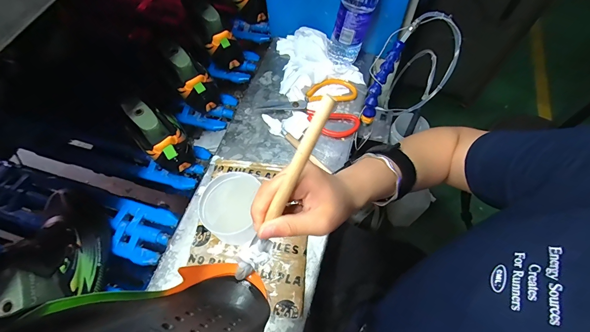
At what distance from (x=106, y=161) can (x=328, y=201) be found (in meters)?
0.547

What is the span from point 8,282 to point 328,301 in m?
0.444

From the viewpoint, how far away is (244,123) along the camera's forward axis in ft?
1.892

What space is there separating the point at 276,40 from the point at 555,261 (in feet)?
2.104

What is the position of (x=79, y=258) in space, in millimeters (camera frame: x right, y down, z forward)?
(-321, 138, 436)

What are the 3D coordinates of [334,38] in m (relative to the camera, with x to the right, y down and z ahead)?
(0.081, -0.262, 0.600)

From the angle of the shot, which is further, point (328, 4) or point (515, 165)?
point (328, 4)

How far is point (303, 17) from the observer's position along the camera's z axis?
0.627 metres

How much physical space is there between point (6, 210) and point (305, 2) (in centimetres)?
70.4

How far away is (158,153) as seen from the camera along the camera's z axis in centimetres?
48.6

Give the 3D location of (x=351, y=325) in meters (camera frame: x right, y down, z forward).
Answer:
(0.085, 0.242, 0.443)

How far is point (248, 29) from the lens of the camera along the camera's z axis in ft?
2.539

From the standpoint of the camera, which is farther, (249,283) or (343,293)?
(343,293)

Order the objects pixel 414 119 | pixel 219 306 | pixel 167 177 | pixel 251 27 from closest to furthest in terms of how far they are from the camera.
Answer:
pixel 219 306, pixel 167 177, pixel 414 119, pixel 251 27

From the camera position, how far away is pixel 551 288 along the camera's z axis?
18.5 centimetres

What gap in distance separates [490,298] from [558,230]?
0.213ft

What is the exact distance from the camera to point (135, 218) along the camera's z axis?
1.715 ft

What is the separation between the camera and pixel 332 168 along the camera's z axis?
518 mm

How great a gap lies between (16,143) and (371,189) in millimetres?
838

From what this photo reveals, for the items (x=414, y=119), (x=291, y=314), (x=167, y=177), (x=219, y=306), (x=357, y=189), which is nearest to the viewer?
(x=219, y=306)

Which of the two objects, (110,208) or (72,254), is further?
(110,208)

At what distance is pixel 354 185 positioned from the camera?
0.294 metres

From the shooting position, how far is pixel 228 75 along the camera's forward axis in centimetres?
69.3
